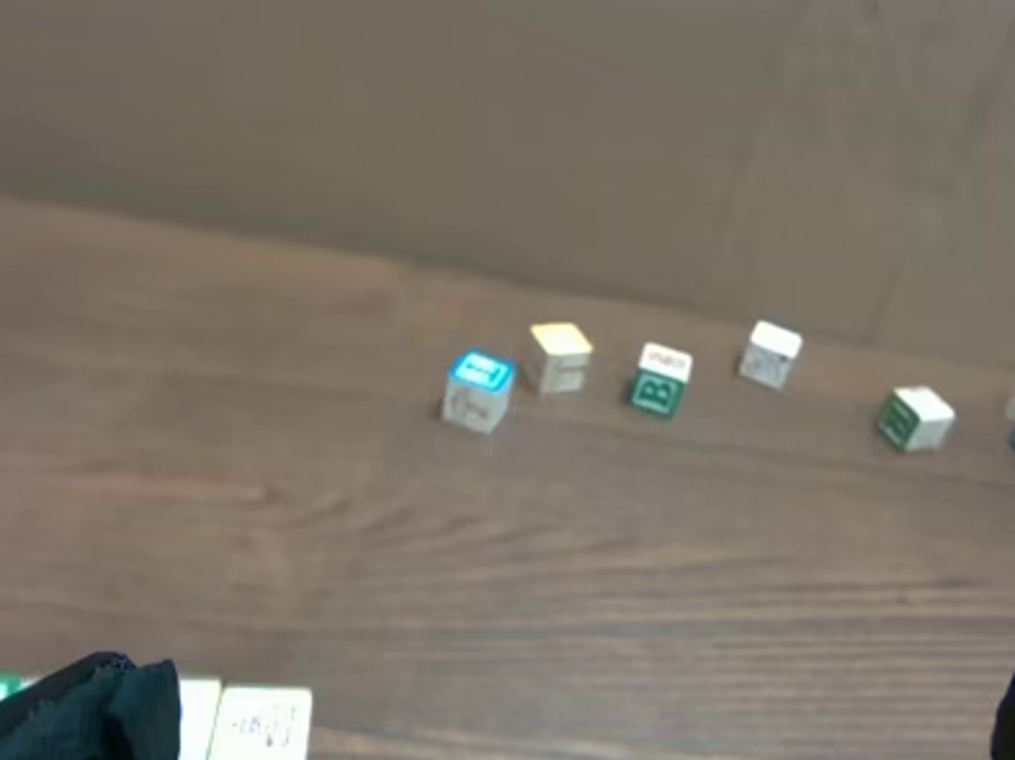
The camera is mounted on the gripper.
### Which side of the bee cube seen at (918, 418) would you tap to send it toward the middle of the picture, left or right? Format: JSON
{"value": "right"}

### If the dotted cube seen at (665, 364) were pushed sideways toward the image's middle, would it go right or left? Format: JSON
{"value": "left"}

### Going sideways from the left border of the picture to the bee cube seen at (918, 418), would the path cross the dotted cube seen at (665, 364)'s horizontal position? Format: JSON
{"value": "yes"}

